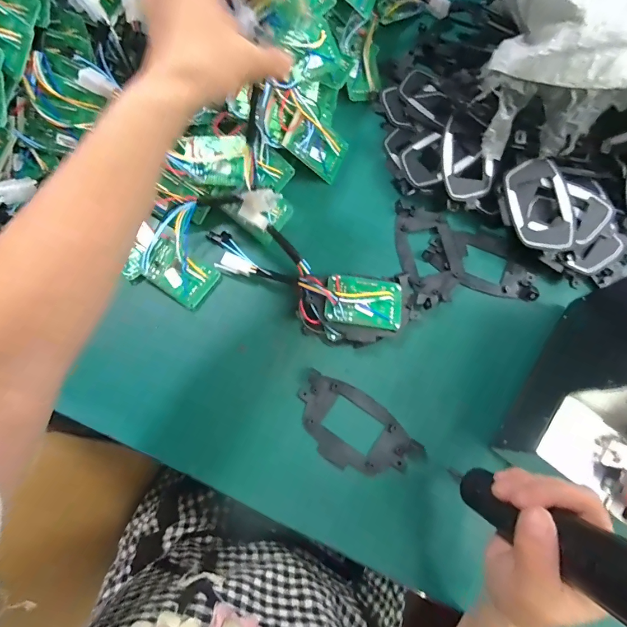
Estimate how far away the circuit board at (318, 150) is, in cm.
39.8
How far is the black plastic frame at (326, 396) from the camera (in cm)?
34.9
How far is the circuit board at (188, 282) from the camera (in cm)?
38.0
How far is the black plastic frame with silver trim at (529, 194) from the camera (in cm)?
38.5
